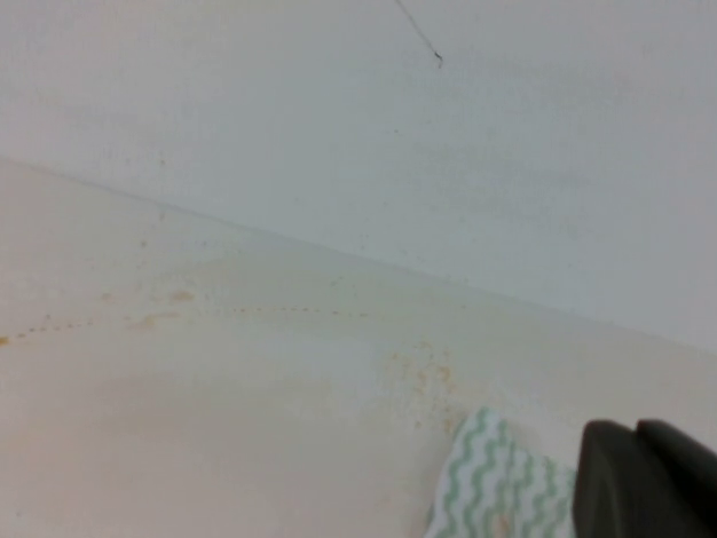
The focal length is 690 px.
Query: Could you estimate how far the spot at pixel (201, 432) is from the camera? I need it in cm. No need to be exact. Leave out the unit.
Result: 44
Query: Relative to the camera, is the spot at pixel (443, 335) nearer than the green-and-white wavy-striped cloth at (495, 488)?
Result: Nope
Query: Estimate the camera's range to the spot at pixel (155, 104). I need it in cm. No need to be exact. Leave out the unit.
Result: 62
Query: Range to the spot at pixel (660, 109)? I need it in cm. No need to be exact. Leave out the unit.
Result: 49
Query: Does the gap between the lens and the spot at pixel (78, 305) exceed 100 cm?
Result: Nope
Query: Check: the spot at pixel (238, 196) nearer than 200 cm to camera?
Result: Yep
